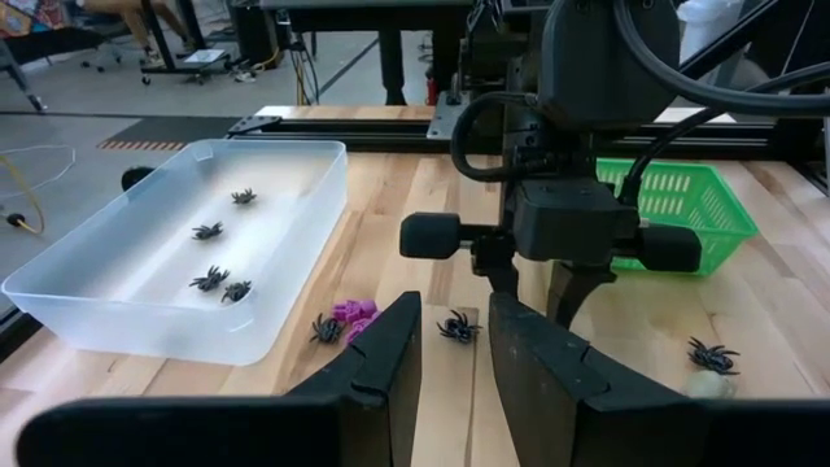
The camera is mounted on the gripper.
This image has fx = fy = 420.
To line the gripper up with the black spider near x=707, y=357, it should move 7 inches to the right and 5 inches down.
The gripper's remaining advance to be level with the black spider near x=707, y=357 is 6 inches.
Right now, the green tray near x=687, y=196 is 16 inches from the gripper tips.
